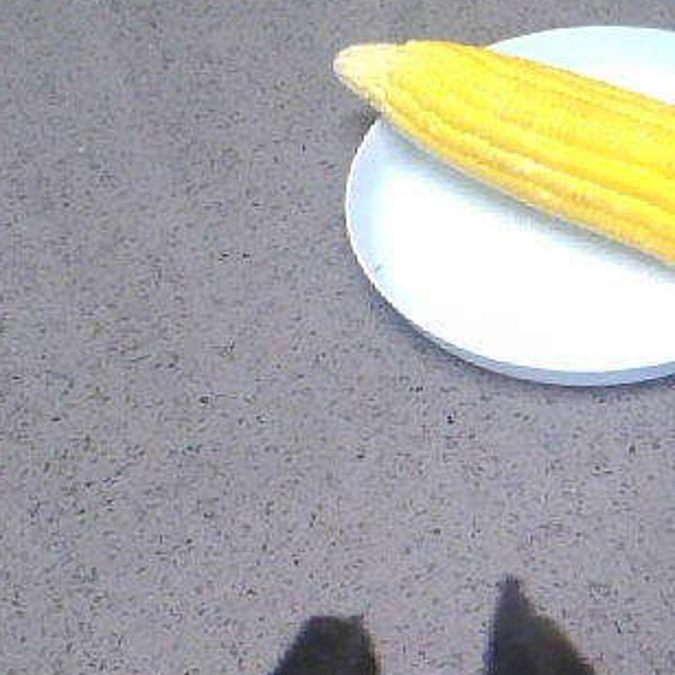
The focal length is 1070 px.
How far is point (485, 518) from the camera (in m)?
0.341
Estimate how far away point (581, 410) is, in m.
0.361
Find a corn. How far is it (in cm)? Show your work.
Position in the image: (641, 172)
Endpoints: (535, 206), (583, 76)
Apparent size = sqrt((583 - 535)^2 + (206 - 76)^2) = 139 px
True size ≈ 4.8 cm
Distance from the camera = focal length * true size / apparent size = 1070 * 4.8 / 139 = 36.9 cm
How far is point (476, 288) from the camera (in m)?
0.391
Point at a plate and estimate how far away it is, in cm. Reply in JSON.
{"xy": [520, 292], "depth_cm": 38.9}
